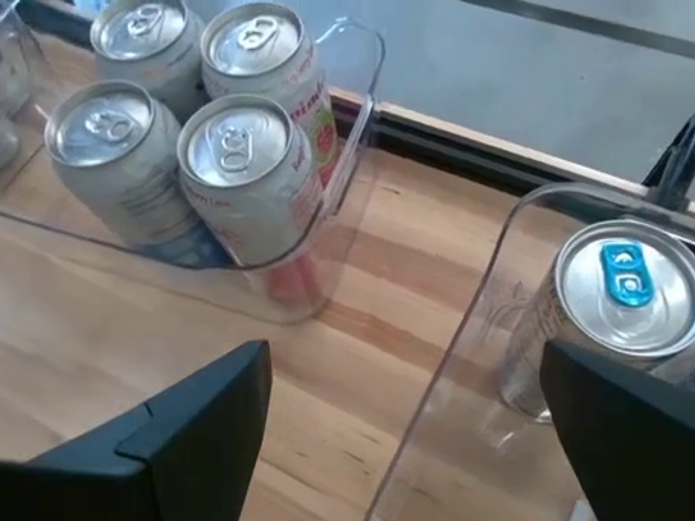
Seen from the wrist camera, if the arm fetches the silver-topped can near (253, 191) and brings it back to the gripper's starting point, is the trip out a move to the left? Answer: Yes
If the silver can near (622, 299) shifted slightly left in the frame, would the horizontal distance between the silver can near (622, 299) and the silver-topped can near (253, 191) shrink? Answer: Yes
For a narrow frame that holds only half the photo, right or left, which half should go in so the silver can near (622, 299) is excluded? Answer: Left
